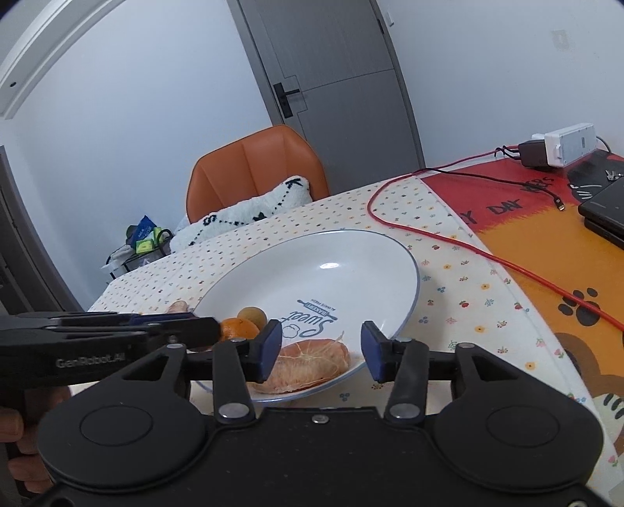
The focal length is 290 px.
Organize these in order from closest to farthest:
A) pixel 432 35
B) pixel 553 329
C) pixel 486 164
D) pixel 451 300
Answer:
pixel 553 329, pixel 451 300, pixel 486 164, pixel 432 35

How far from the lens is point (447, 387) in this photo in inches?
5.70

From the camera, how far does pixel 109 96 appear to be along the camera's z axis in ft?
4.842

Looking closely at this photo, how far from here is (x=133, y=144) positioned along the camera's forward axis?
1.686 meters

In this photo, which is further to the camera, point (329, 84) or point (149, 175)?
point (149, 175)

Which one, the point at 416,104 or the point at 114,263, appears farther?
the point at 114,263

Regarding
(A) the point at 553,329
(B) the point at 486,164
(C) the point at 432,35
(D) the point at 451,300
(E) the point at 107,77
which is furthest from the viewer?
(E) the point at 107,77

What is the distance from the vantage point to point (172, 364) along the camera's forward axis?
0.073 m

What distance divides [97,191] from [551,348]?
2.661 meters

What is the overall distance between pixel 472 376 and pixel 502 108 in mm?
1063

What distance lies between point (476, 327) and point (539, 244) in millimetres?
139

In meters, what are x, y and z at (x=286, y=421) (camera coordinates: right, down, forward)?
(-0.007, 0.034, 0.054)

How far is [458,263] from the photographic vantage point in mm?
257

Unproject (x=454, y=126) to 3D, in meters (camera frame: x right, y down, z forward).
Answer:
(0.641, -0.631, 1.193)

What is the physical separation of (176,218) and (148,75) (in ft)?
3.626

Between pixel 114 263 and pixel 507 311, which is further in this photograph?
pixel 114 263

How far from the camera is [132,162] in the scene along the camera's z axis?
5.739 feet

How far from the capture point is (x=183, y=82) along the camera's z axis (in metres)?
1.522

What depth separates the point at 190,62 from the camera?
1.459 meters

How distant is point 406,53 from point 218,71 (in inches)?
46.07

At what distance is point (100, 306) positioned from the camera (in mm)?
486

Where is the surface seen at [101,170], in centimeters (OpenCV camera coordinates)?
(-172.9, -69.0, 173.7)

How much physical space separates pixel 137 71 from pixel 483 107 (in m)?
2.124
